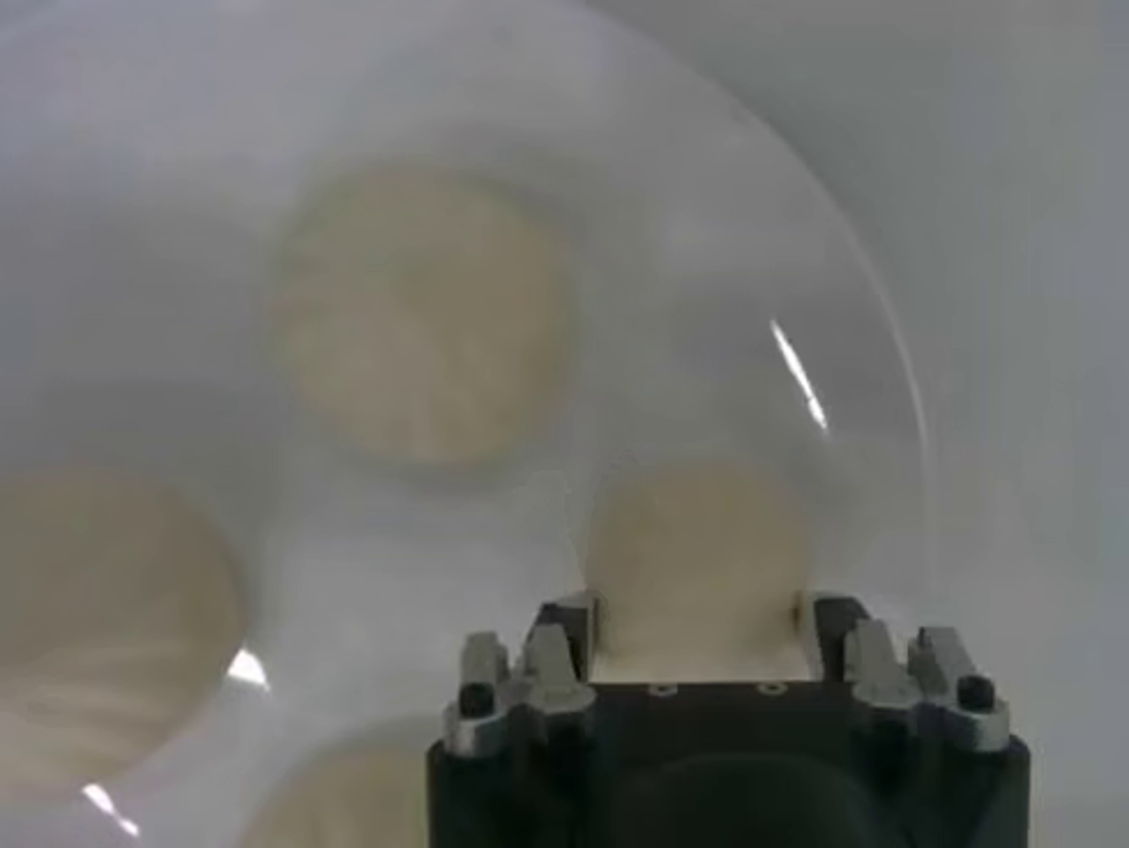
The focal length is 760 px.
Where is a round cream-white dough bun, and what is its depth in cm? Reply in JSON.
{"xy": [84, 632], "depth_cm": 18.1}
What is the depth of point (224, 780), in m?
0.209
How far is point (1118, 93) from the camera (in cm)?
28.7
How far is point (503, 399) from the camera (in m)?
0.224
